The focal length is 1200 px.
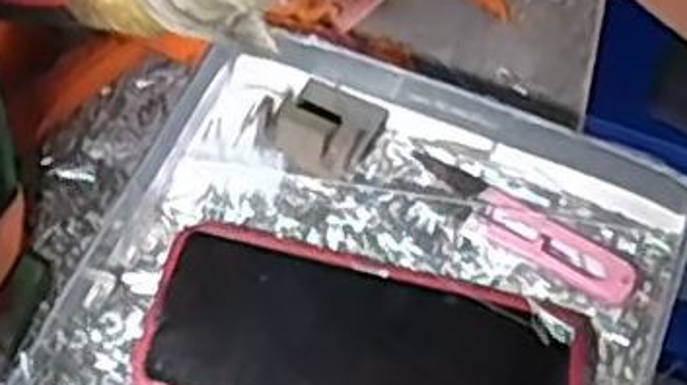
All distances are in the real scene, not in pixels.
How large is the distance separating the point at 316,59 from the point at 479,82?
0.264 feet

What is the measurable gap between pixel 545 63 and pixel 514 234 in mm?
94

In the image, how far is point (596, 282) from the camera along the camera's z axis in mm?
493

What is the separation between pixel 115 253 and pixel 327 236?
8.7cm

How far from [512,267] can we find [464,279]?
0.02 m

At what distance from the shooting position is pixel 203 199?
1.640 ft

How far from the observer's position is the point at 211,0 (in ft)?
1.19

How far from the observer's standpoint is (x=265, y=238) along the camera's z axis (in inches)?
18.81

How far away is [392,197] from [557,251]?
0.07 metres

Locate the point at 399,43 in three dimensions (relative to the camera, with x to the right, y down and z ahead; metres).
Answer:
(0.026, -0.069, 0.551)

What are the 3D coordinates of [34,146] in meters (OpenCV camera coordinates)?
(-0.133, -0.020, 0.506)

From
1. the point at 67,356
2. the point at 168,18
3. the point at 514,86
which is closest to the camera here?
the point at 168,18

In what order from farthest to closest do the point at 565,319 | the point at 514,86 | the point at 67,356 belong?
the point at 514,86, the point at 565,319, the point at 67,356

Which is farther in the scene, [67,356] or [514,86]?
[514,86]

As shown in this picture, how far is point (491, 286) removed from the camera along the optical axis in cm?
49.0

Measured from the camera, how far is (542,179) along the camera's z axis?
0.51m

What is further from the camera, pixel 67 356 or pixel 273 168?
pixel 273 168

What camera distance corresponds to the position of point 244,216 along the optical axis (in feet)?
1.63

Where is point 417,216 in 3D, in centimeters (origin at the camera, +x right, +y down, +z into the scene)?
(3.1, 1.0, 50.3)

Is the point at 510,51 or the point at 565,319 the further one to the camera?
the point at 510,51

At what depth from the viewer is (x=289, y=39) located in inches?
20.14

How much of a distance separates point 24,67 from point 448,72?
0.19 m

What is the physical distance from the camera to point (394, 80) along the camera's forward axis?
51.3 cm
